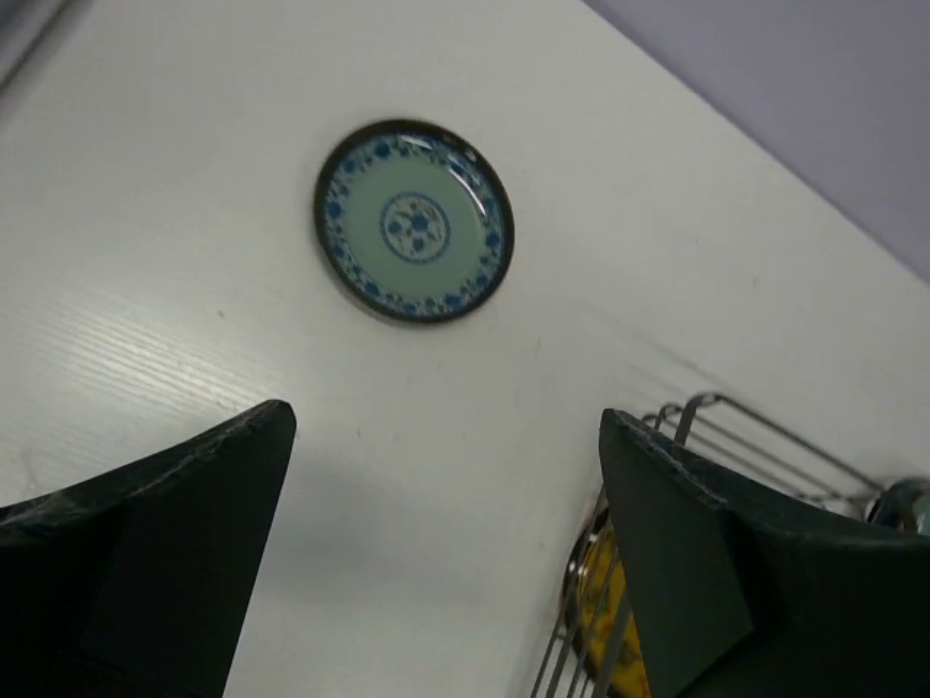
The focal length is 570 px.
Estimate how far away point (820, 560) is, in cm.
5.6
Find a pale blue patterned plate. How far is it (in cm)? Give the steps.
Pixel: (411, 207)
Opposite edges: (368, 127), (461, 314)
Apparent size = sqrt((461 - 368)**2 + (314 - 127)**2) = 209 px
Physical size ~ 14.7 cm
Depth = focal length * physical size / apparent size = 570 * 14.7 / 209 = 40.1 cm
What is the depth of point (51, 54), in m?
0.333
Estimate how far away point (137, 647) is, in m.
0.082
